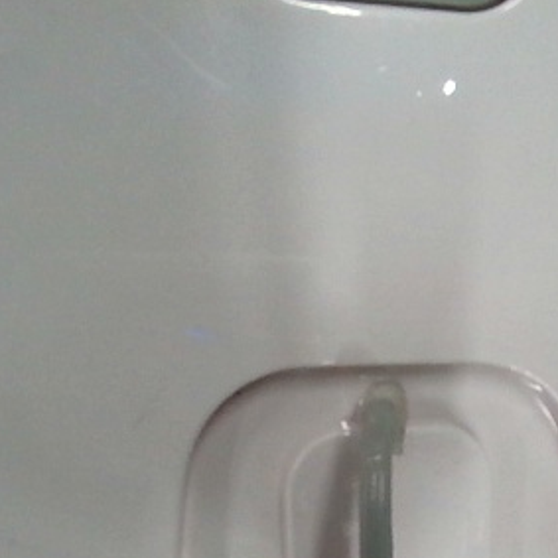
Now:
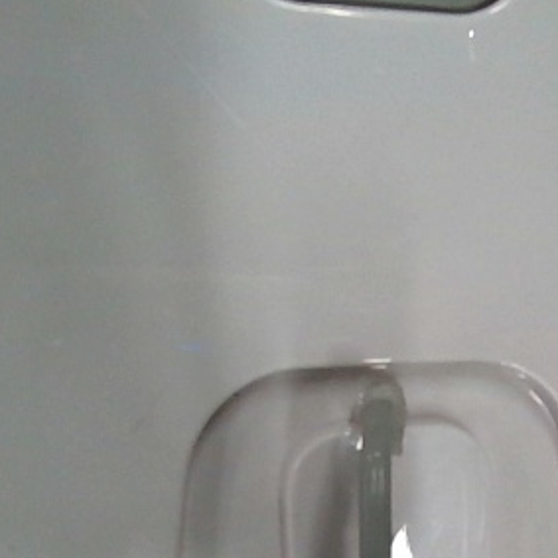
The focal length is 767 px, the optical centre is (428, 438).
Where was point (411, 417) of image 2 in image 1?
moved
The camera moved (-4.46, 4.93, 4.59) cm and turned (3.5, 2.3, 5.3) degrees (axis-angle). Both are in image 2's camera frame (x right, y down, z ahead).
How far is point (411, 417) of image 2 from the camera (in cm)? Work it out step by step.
Match in image 1: it moved, so can't triangulate
Estimated depth: about 20.2 cm
